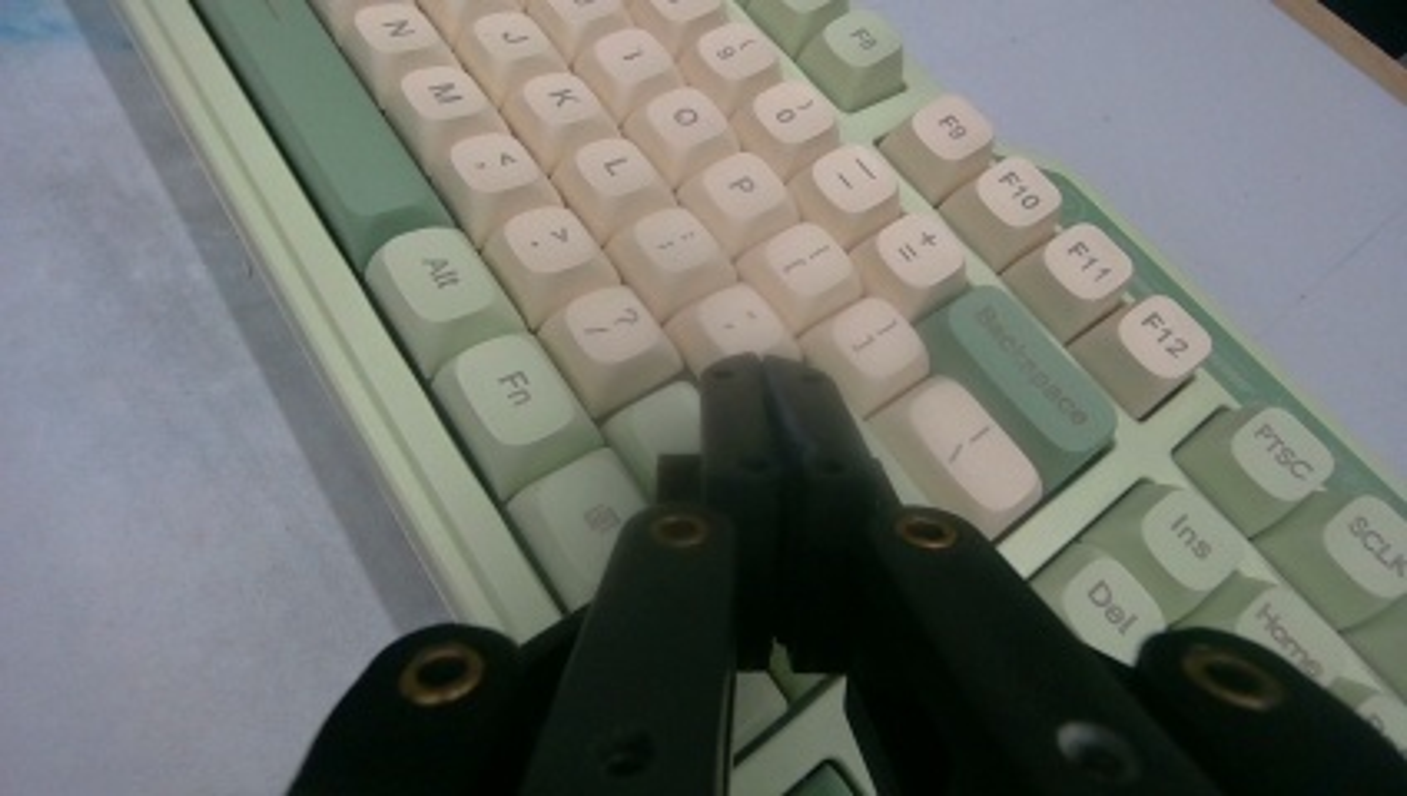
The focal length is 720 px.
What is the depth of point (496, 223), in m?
0.121
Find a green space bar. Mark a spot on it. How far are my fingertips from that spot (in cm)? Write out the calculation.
Where the fingertips would meet: pixel (758, 453), depth ≈ 11.2 cm
Green space bar: pixel (363, 180), depth ≈ 11.9 cm
Forward = object depth - fingertip depth = 11.9 - 11.2 = 0.7 cm
Right of the fingertips ≈ -6.5 cm
Down from the fingertips ≈ -4.5 cm
Distance = √(forward² + right² + down²) = √(0.7² + (-6.5)² + (-4.5)²) = 7.9 cm
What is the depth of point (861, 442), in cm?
8.5
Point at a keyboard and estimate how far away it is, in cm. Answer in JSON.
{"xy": [572, 194], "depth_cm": 12.9}
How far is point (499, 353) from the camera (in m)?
0.108
